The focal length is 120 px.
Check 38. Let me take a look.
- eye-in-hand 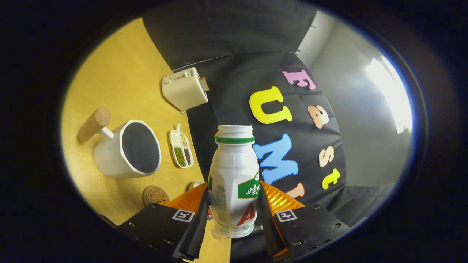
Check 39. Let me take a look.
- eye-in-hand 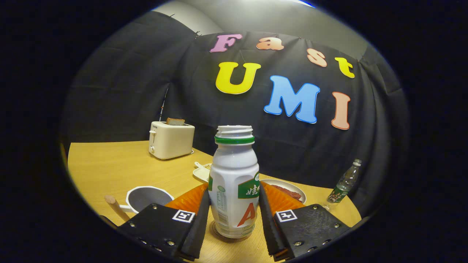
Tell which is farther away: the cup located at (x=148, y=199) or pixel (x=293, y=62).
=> pixel (x=293, y=62)
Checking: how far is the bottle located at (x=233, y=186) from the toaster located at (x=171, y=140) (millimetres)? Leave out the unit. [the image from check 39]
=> 512
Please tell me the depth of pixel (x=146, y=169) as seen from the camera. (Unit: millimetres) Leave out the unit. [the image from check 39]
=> 348
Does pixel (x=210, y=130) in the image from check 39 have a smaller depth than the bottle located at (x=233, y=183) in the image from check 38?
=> No.
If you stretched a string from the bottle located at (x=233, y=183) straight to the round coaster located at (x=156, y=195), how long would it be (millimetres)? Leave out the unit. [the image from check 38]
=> 248
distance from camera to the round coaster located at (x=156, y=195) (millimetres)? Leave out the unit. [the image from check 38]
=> 202
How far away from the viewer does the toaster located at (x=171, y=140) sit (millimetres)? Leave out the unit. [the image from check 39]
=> 506
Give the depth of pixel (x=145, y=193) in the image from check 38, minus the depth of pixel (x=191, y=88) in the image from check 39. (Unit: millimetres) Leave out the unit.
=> -842
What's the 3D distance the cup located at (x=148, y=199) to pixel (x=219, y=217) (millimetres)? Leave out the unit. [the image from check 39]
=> 132
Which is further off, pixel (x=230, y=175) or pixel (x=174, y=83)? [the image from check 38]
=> pixel (x=174, y=83)
